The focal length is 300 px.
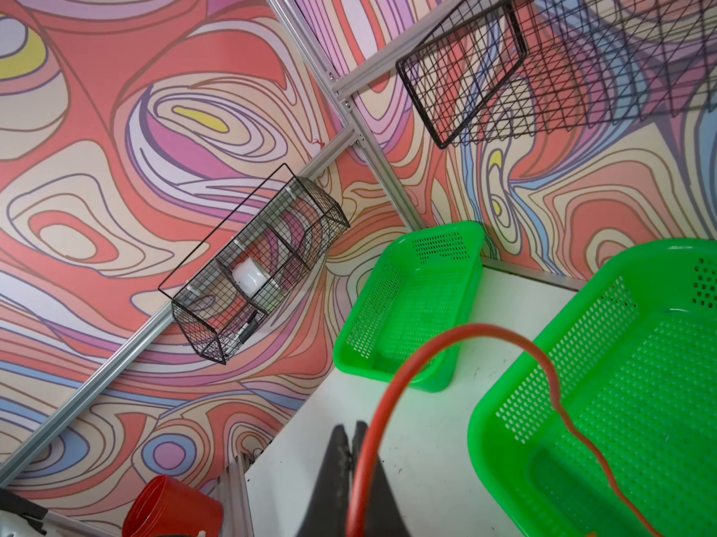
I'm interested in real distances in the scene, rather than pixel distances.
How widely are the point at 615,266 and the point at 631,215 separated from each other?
6.9cm

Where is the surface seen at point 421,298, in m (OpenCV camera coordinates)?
(0.151, 0.068, 0.747)

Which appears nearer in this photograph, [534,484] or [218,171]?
[534,484]

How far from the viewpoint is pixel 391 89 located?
0.591 m

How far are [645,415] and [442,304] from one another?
14.34 inches

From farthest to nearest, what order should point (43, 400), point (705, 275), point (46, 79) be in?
point (43, 400) → point (46, 79) → point (705, 275)

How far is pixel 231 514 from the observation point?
0.647 meters

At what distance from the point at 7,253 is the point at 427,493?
785mm

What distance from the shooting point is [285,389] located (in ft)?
2.605

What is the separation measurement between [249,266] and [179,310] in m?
0.186

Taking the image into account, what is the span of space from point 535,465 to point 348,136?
0.664 metres

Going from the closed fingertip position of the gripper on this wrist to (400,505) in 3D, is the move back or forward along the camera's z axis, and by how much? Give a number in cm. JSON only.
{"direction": "back", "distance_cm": 3.2}

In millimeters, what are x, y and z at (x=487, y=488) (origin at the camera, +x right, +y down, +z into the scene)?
(141, 226, 336)

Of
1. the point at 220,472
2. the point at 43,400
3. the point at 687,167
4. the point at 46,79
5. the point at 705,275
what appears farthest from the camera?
the point at 220,472

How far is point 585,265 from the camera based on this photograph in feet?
1.759

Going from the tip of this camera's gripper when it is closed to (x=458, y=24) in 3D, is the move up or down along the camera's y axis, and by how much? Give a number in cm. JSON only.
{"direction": "up", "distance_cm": 33.2}

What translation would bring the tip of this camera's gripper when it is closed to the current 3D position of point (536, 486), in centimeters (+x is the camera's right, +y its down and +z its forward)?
(22.8, 20.7, 29.4)

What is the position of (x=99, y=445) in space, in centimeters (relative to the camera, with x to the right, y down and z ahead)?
(-54.9, 35.1, 61.8)

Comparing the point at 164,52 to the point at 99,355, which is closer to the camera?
the point at 164,52

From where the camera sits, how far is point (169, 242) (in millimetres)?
603

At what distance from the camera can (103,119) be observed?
1.698 ft

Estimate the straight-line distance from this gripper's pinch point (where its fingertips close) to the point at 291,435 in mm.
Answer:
707

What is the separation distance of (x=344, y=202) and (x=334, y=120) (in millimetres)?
180

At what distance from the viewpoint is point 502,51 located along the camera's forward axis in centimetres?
40.4

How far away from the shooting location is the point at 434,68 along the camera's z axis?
1.601ft

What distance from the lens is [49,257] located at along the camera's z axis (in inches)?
20.50
